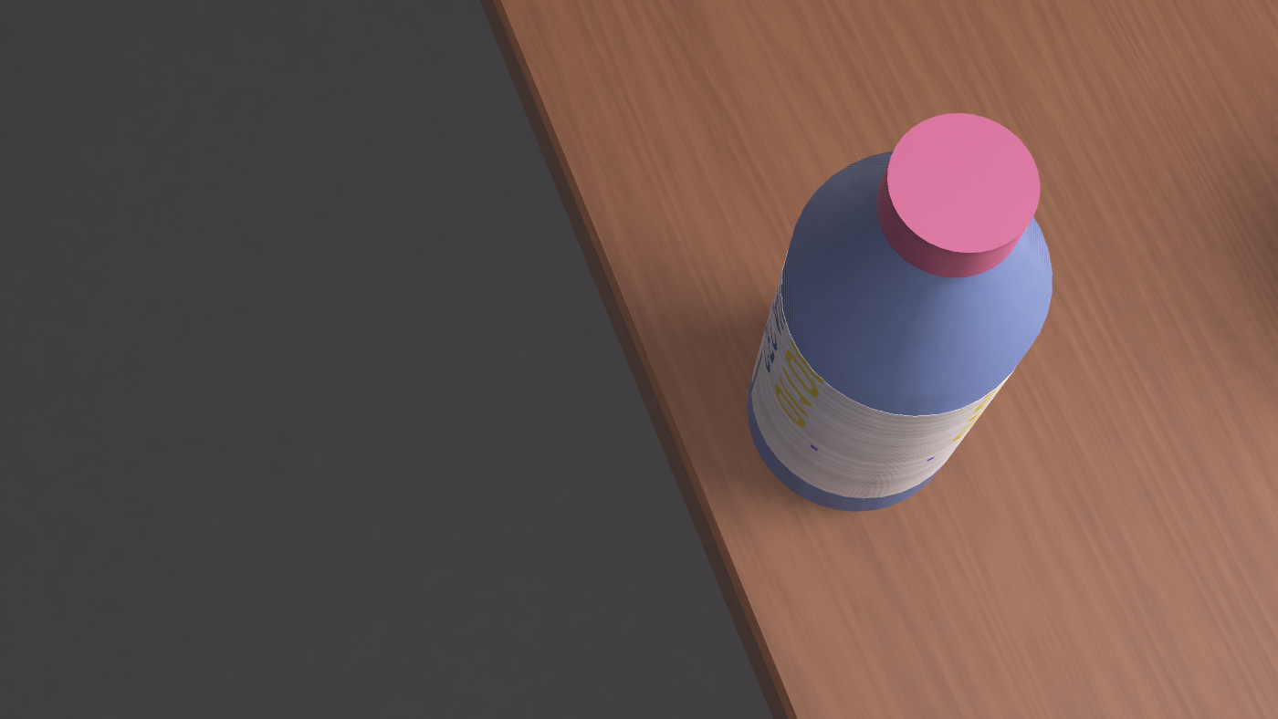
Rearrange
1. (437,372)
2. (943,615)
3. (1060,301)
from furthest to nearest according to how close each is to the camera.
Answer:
(437,372)
(1060,301)
(943,615)

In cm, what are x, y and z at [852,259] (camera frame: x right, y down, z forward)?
(4.5, -2.1, 35.3)

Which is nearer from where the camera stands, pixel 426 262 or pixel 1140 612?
pixel 1140 612

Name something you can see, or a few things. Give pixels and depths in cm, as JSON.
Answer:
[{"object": "bottle", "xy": [900, 313], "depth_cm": 35.0}]

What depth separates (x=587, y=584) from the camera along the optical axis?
124.1 centimetres

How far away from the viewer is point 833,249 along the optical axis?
358mm

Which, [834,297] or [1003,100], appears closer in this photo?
[834,297]

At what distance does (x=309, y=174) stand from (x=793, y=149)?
2.965 ft

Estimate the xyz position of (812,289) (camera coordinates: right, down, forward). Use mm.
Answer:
(38, -15, 364)

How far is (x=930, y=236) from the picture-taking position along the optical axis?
326 millimetres

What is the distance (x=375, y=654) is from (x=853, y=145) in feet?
2.67

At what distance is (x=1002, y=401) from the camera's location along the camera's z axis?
1.552ft

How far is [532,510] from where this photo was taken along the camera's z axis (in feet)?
4.13

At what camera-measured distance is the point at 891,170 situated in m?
0.33

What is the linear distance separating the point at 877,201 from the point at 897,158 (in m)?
0.01

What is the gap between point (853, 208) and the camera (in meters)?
0.35

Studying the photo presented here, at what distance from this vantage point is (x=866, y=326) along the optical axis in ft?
1.17

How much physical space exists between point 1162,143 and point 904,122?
77 mm
